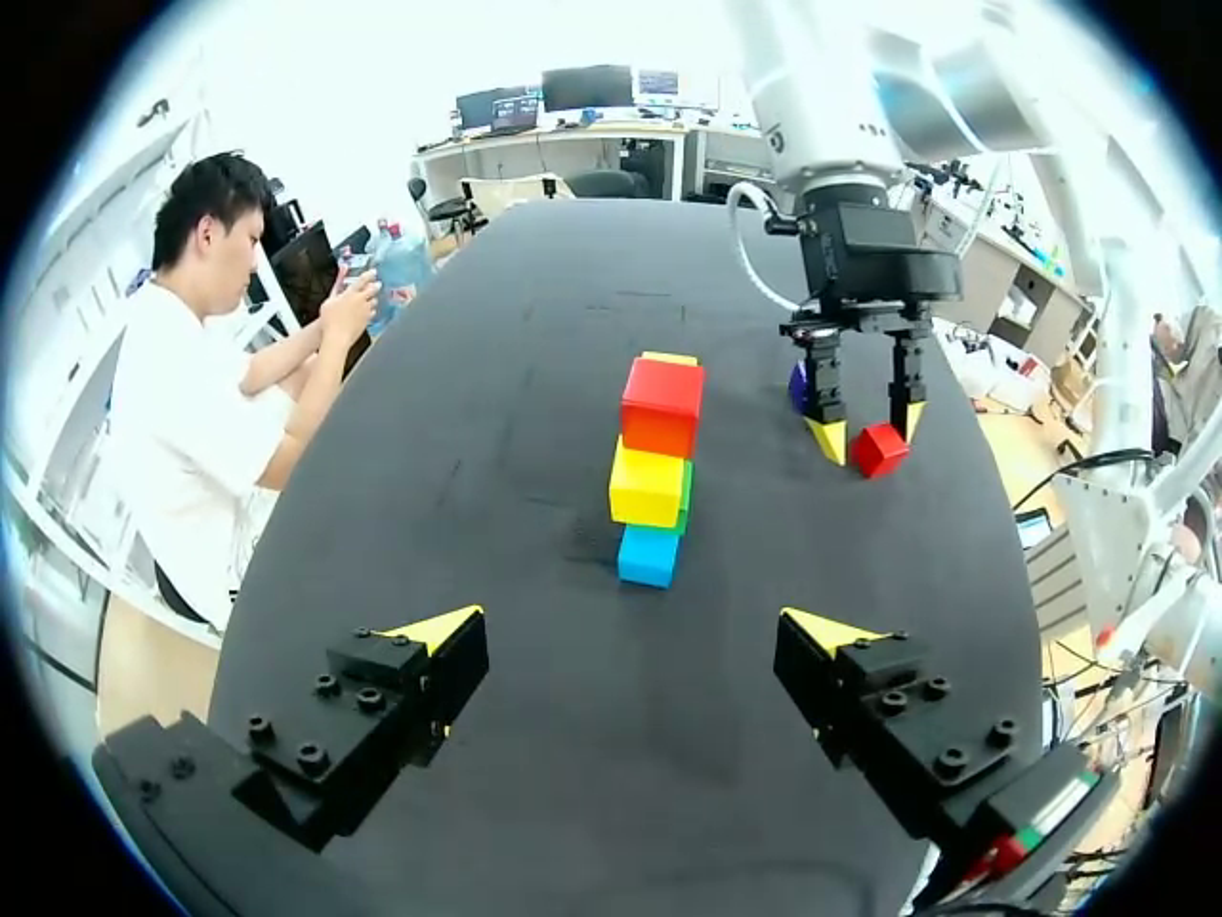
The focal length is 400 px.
I'm curious, is the red cube located at x=659, y=409 narrower than 2 centimeters? Answer yes or no.
Answer:
no
In terms of width, is the yellow cube located at x=646, y=478 smaller than 6.2 centimeters? Answer yes or no.
Answer:
yes
